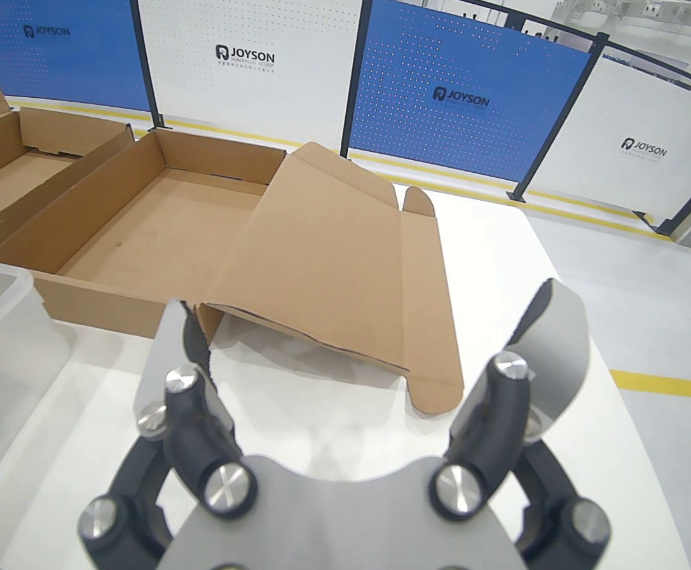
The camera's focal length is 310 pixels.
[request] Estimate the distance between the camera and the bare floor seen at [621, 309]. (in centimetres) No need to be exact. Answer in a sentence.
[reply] The camera is 168 cm from the bare floor seen at [621, 309].
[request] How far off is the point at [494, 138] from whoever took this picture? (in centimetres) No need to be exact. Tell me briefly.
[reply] Around 224 cm.
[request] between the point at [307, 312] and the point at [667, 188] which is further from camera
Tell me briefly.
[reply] That would be the point at [667, 188].
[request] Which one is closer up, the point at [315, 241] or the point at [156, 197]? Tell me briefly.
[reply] I'd say the point at [315, 241].
